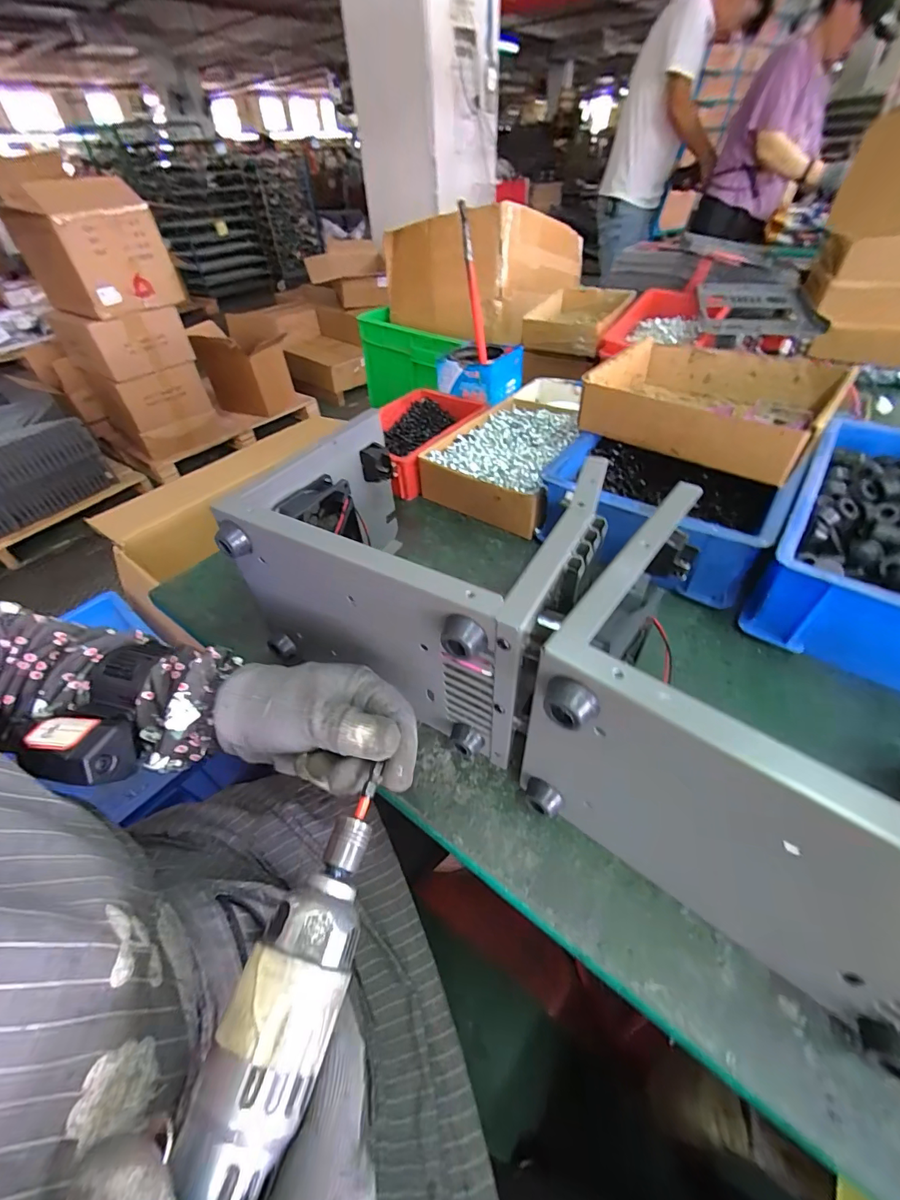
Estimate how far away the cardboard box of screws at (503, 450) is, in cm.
57.0
